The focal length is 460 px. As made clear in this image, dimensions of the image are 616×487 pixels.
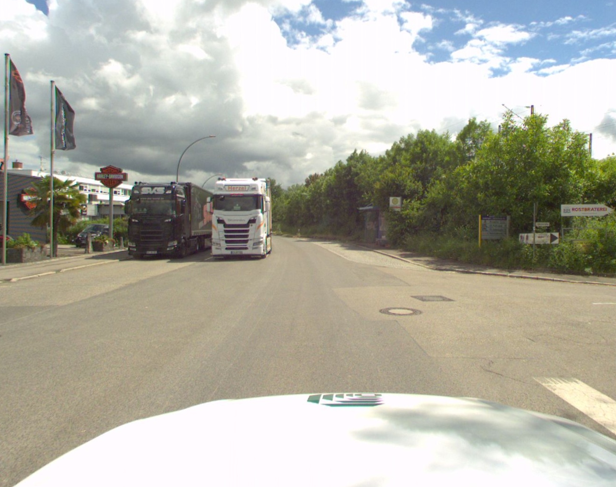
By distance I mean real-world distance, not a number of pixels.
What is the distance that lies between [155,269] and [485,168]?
15204mm

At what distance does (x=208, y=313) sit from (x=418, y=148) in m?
26.9

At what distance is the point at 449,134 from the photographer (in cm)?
3422

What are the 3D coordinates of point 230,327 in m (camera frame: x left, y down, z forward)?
(1.17, 1.28, 7.27)

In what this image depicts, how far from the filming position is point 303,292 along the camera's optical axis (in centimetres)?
1074

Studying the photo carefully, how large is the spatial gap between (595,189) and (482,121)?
6.80 m

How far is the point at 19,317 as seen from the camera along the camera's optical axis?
27.1 feet

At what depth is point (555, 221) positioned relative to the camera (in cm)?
1914

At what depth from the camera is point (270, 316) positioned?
8130 millimetres

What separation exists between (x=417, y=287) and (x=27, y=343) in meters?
8.49

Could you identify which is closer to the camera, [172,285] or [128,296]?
[128,296]

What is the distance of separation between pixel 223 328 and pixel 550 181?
18.5 meters

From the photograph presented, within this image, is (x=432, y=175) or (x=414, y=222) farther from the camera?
(x=432, y=175)

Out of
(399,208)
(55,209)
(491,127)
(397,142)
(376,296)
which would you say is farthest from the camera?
(397,142)

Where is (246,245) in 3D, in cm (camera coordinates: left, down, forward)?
(281, 8, 2186)

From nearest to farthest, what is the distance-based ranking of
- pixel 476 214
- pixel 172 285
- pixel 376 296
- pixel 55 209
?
pixel 376 296
pixel 172 285
pixel 476 214
pixel 55 209

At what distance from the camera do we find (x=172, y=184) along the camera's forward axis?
23291mm

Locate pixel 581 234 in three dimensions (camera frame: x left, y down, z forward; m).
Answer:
(-11.62, -0.38, 18.55)

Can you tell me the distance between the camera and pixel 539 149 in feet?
65.7

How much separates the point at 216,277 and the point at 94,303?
15.1ft

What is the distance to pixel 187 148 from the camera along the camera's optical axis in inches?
1742

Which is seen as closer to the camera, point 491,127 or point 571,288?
point 571,288

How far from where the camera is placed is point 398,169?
101 ft
